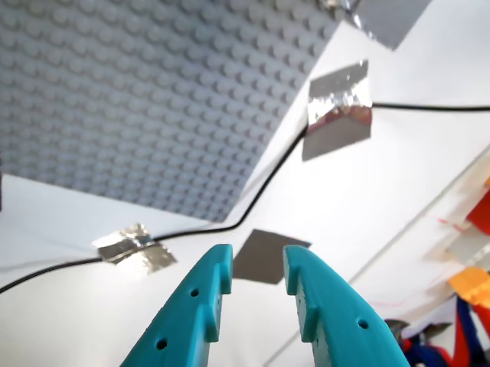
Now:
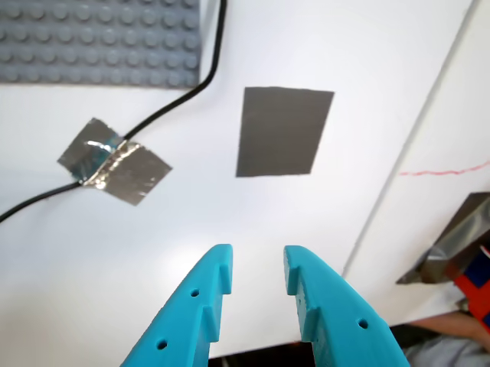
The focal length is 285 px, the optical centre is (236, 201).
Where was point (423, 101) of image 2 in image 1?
[367, 259]
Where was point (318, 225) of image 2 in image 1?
[272, 317]
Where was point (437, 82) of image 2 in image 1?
[379, 251]
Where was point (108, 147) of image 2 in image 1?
[137, 242]
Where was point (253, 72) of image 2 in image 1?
[262, 222]
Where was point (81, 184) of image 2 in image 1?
[102, 260]
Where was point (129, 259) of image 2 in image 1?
[109, 315]
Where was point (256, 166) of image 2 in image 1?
[242, 273]
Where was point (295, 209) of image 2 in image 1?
[259, 304]
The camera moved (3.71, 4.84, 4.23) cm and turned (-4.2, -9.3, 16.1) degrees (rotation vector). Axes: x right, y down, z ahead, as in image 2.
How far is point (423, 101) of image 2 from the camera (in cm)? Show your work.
Same point in image 1: (367, 259)
Lens distortion: small
With the camera's turn undone = (367, 259) rotated by (4.2, 9.3, -16.1) degrees = (436, 194)
Parallax in y = 194 - 101 = 93 px
Pixels from centre = 194 - 201 = -7 px
Depth = (focal length * move down - pixels from centre * move ahead) / parallax = (285 * 4.84 - (-7) * 4.23) / 93 = (1379.4 - (-29.61)) / 93 = 1409.01 / 93 = 15.2 cm
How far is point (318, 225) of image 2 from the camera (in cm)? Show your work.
Same point in image 1: (272, 317)
Lens distortion: small
With the camera's turn undone = (272, 317) rotated by (4.2, 9.3, -16.1) degrees = (347, 277)
Parallax in y = 277 - 225 = 52 px
Pixels from centre = 277 - 201 = 76 px
Depth = (focal length * move down - pixels from centre * move ahead) / parallax = (285 * 4.84 - 76 * 4.23) / 52 = (1379.4 - 321.48) / 52 = 1057.92 / 52 = 20.3 cm
